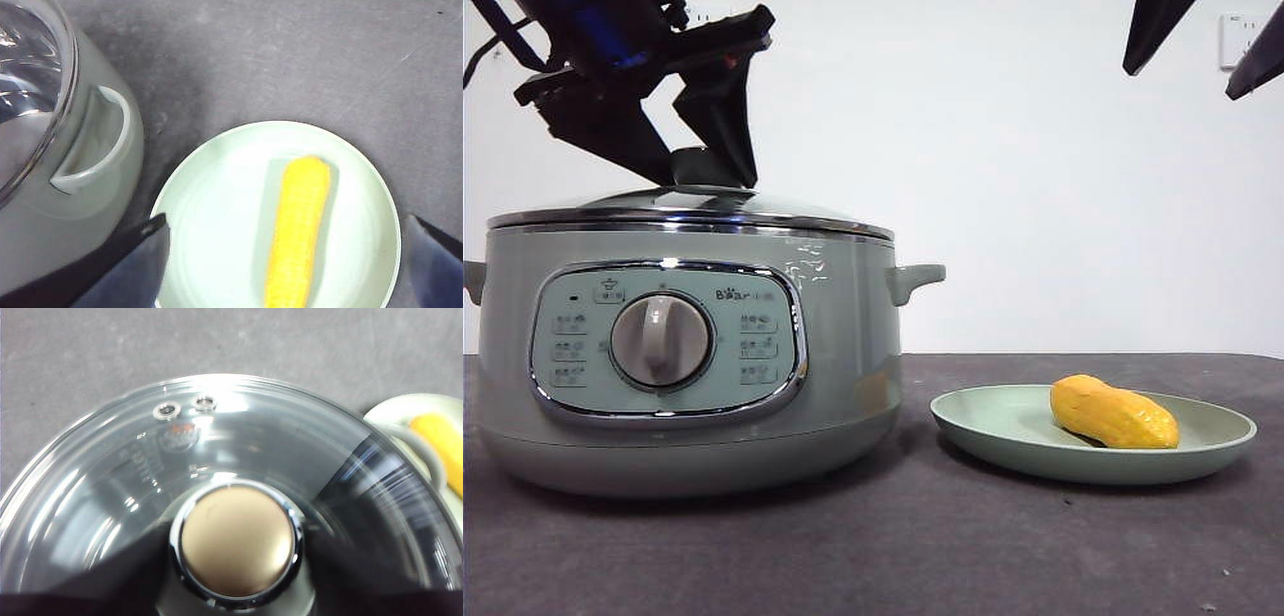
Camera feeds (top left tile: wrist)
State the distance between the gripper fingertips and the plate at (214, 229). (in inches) About 9.5 inches.
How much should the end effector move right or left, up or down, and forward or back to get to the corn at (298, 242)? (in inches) Right 0.3 inches, then down 4.4 inches, then forward 6.0 inches.
